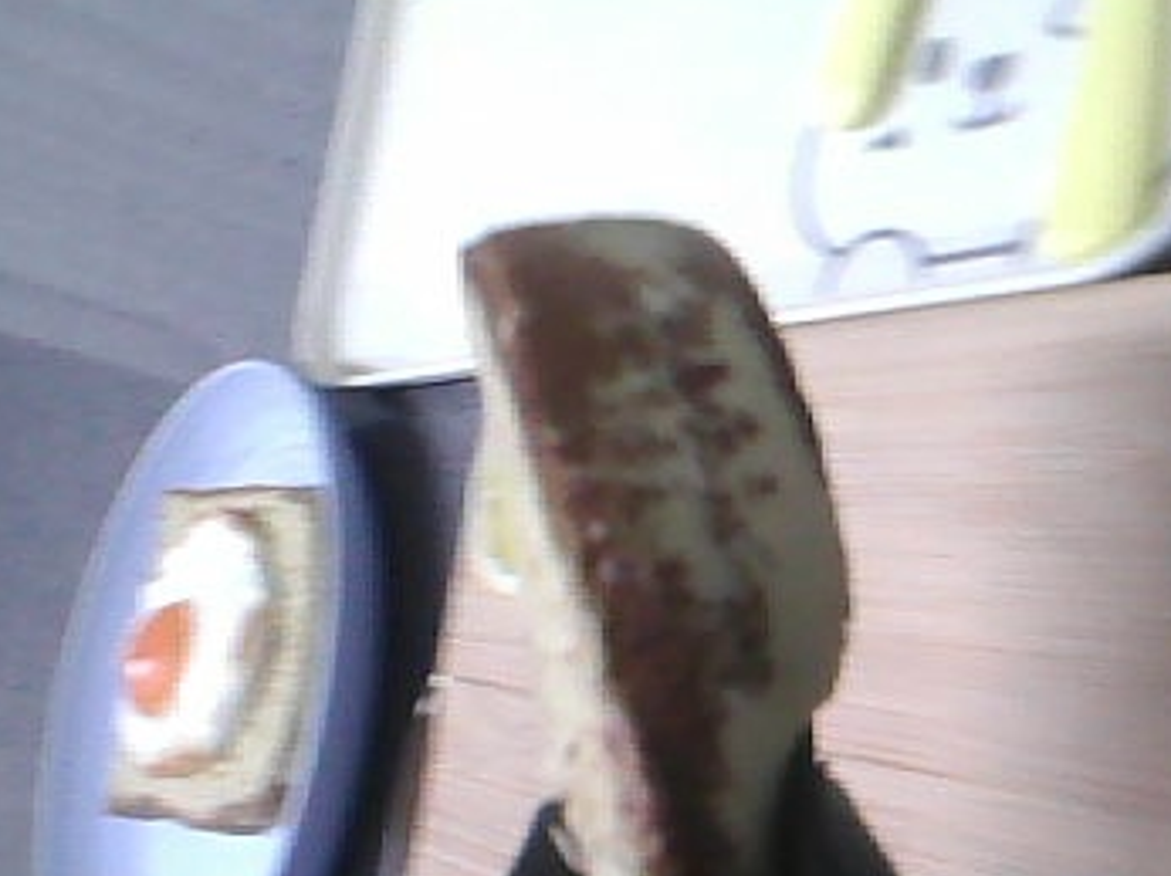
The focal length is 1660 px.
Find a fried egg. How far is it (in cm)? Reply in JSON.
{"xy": [191, 654], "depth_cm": 50.7}
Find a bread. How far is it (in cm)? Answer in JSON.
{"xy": [651, 481], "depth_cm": 9.8}
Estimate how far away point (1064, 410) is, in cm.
27.9
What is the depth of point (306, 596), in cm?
47.9
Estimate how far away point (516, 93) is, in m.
0.51
